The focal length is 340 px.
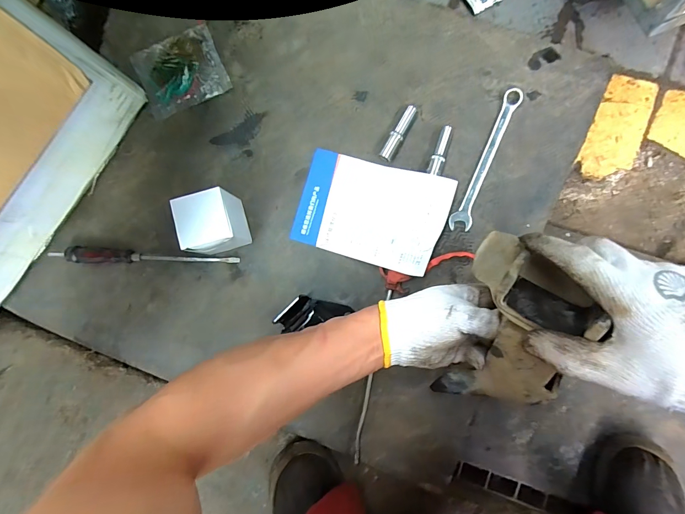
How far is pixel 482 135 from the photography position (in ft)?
1.535

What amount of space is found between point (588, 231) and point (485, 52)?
298 mm

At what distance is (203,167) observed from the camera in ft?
1.681

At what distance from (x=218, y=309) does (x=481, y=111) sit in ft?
1.534

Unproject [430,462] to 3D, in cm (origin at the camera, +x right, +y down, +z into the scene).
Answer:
(12.3, 28.7, 46.8)

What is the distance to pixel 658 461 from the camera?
1.381ft

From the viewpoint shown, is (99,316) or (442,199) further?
(99,316)

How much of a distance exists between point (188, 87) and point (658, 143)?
26.40 inches

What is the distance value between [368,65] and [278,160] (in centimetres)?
18.6

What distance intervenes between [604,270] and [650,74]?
40.8 cm

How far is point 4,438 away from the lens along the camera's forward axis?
52.8 cm

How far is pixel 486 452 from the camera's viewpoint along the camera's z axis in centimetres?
47.6

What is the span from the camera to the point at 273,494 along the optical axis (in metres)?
0.469

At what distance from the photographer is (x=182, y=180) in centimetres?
51.5

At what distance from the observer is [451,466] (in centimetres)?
46.5

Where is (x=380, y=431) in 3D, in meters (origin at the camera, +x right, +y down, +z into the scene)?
(0.054, 0.246, 0.474)

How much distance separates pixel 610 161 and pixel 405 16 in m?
0.350

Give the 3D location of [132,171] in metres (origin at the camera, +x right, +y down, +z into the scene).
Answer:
(-0.324, -0.132, 0.518)

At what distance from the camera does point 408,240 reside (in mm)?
462

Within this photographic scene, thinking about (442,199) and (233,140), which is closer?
(442,199)
